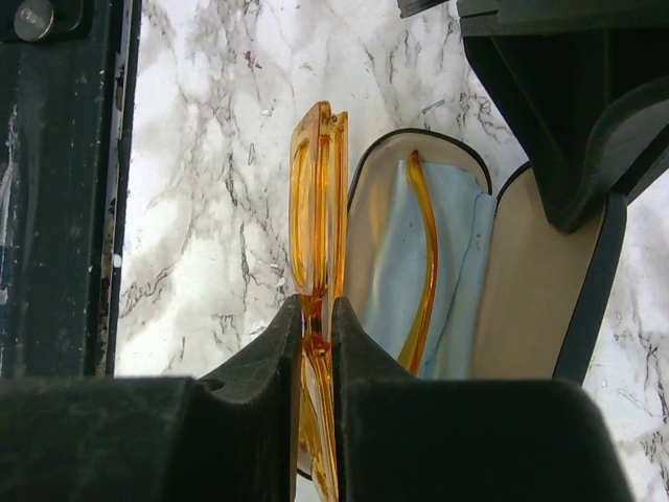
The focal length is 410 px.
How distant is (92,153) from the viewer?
0.251 m

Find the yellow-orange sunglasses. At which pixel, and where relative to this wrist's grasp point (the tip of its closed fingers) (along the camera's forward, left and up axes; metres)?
[319,188], offset (-0.004, 0.001, 0.042)

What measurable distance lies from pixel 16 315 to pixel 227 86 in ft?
0.629

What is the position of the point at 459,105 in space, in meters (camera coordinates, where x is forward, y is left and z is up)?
(0.205, -0.061, 0.075)

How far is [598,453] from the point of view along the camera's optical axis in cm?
2.9

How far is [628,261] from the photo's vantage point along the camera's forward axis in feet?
0.598

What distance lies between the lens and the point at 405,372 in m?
0.081

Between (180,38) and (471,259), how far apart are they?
21.3cm

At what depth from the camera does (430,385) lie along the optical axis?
0.033m

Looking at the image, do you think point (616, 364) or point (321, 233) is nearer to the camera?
point (321, 233)

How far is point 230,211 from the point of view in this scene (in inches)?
8.90

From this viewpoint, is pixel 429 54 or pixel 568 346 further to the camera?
pixel 429 54

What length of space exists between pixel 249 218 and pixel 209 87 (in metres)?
0.083

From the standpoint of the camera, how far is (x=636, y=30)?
6.9 centimetres

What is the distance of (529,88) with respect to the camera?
0.110 metres

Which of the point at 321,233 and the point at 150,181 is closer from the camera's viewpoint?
the point at 321,233

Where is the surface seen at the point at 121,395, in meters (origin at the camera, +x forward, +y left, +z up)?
(0.032, 0.017, -0.011)

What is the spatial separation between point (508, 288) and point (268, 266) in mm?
120
